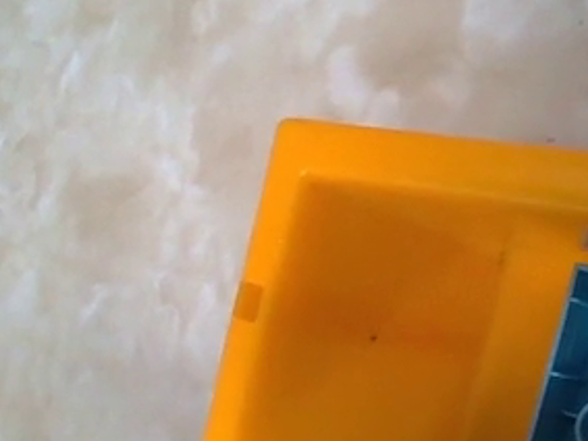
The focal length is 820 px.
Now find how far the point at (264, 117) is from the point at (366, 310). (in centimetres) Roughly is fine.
about 13 cm

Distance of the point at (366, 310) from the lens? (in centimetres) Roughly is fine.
about 17 cm

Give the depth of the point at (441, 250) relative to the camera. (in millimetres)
about 178 mm

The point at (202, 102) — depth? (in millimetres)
about 306 mm

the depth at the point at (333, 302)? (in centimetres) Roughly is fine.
about 16 cm

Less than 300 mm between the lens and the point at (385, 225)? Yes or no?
yes

